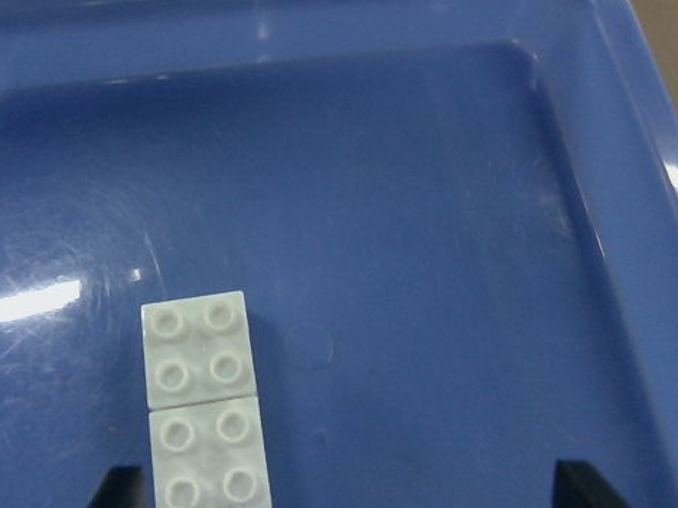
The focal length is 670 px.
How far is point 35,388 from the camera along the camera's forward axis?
0.213 metres

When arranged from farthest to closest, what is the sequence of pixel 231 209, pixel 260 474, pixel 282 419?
pixel 231 209
pixel 282 419
pixel 260 474

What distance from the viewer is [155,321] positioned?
0.202 m

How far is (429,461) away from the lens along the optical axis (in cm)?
21.6

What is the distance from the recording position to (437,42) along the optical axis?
273mm

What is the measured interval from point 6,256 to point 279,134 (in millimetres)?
107

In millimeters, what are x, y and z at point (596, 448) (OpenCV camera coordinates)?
(82, 62, 222)

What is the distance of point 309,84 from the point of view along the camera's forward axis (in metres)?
0.262

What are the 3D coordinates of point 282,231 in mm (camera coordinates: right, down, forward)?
(-20, -8, 239)

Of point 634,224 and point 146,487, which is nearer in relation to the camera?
point 146,487

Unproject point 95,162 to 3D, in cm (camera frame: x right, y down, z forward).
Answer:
(-9.0, -3.4, 24.3)

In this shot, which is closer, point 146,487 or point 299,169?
point 146,487

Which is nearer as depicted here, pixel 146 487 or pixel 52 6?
pixel 146 487

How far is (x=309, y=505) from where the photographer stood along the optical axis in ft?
0.685

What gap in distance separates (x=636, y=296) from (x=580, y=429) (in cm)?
4.9

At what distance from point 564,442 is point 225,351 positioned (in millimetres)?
113

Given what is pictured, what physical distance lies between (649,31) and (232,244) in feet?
0.641

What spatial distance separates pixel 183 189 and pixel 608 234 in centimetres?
15.2

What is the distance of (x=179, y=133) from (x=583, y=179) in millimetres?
151

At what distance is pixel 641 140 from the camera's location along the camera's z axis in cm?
23.0

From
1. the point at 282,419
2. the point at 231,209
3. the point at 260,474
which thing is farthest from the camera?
the point at 231,209

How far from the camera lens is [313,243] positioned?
238 mm

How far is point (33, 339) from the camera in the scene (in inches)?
8.59
